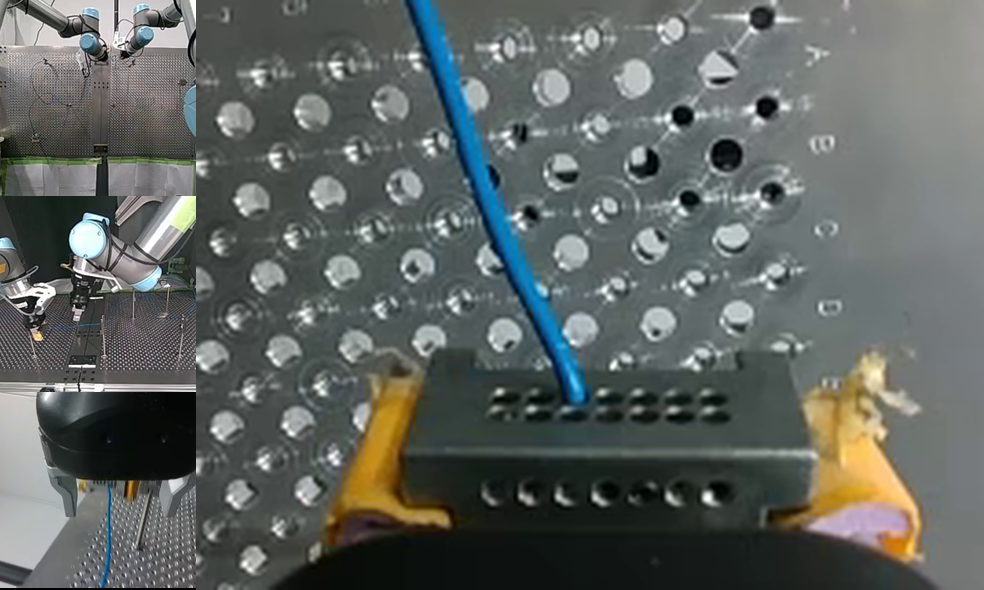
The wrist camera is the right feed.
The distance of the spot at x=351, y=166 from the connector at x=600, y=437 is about 7.1 inches.
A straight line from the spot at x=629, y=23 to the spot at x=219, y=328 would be 5.3 inches long.
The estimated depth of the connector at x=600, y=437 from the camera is 4.6 inches.
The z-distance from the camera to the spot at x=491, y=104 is 10.7 inches.
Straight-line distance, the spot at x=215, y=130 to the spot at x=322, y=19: 1.6 inches.
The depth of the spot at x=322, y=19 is 10.7 inches.
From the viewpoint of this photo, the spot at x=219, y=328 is 11.6 inches away.
